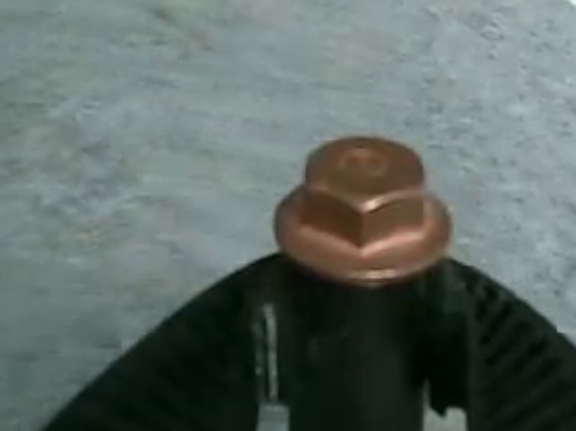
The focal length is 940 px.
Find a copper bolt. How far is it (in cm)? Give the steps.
Pixel: (363, 224)
Edge pixels: (285, 252), (423, 183)
Span in the image = sqrt((423 - 285)^2 + (252 - 183)^2) = 154 px
Actual span: about 1.9 cm
Distance from the camera = focal length * actual span / span in the image = 940 * 1.9 / 154 = 11.6 cm
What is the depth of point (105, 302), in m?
0.263
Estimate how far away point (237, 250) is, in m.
0.290
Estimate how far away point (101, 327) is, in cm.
25.6
